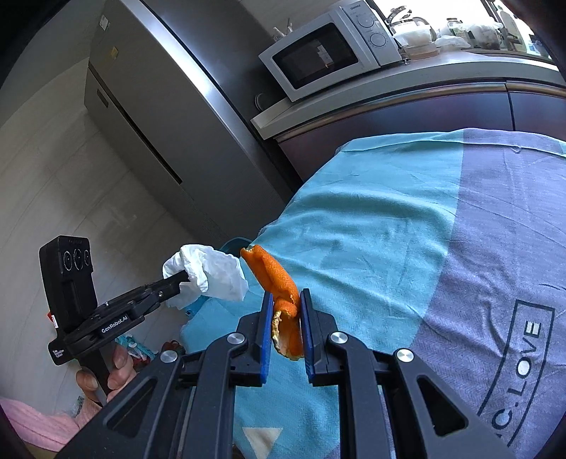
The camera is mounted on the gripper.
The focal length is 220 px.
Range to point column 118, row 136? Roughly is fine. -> 852 millimeters
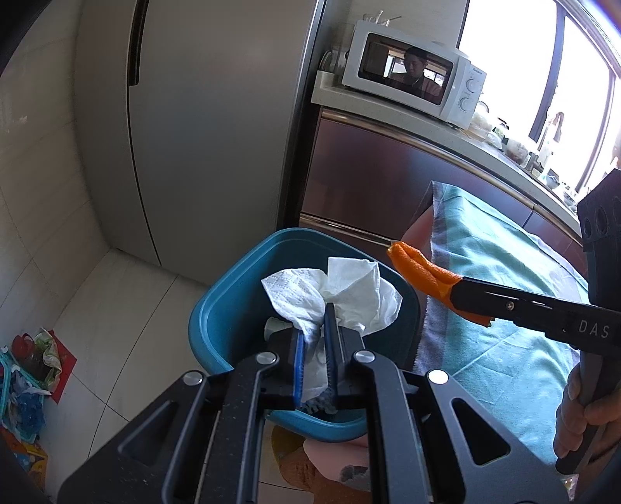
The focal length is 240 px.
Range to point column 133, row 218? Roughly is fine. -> 748 millimeters
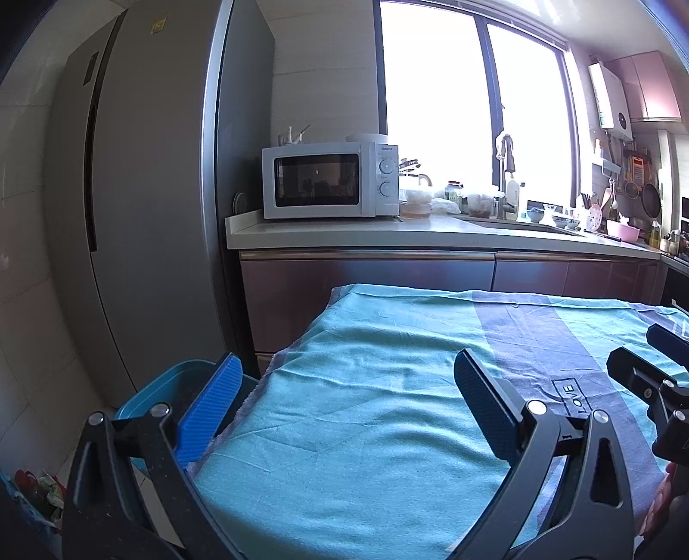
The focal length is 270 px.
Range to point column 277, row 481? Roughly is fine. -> 144 millimeters
